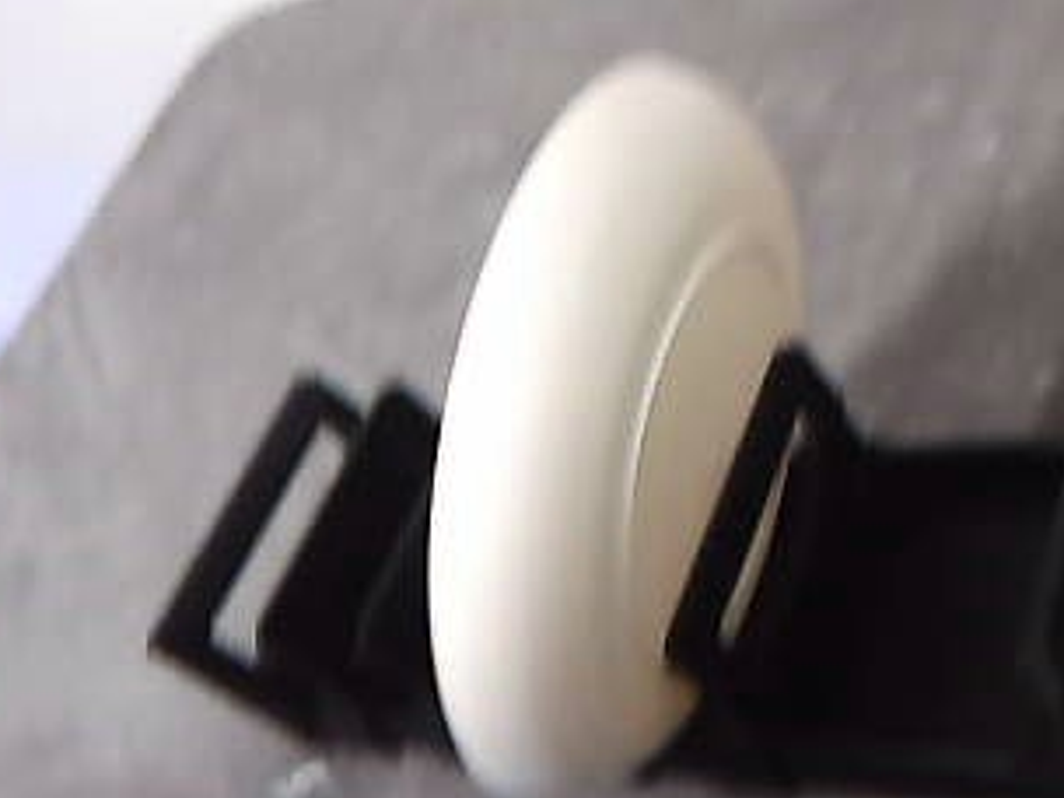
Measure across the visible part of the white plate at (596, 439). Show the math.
Physical size ~ 18.7 cm
Opposite edges: (500, 792), (703, 71)
Apparent size = sqrt((703 - 500)**2 + (792 - 71)**2) = 749 px
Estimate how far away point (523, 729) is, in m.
0.37
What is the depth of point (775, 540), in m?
0.47
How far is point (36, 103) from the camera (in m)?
1.19
